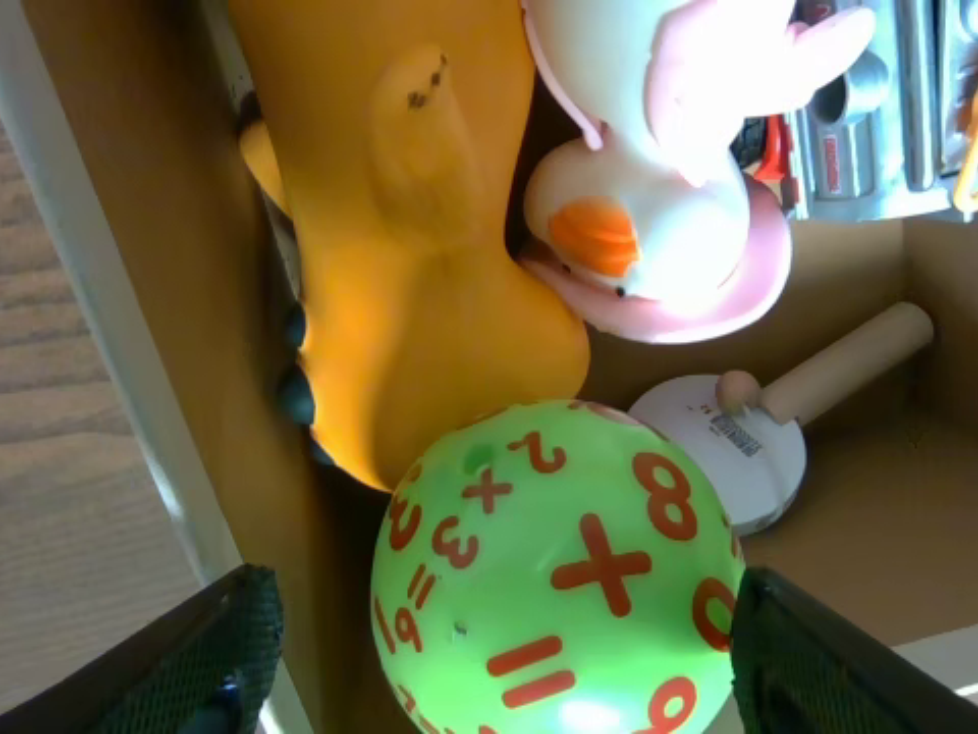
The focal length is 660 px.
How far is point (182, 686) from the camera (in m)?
0.070
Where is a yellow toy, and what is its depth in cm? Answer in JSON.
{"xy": [445, 339], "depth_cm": 13.2}
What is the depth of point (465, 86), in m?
0.117
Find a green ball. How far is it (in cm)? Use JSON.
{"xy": [559, 567], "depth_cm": 9.1}
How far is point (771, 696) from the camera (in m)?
0.082
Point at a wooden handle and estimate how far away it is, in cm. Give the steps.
Pixel: (877, 347)
Endpoints: (834, 344), (862, 386)
Size in the image = √((862 - 834)² + (386 - 344)²) = 50 px
True size ≈ 1.4 cm
Depth = focal length · true size / size in the image = 660 · 1.4 / 50 = 18.5 cm
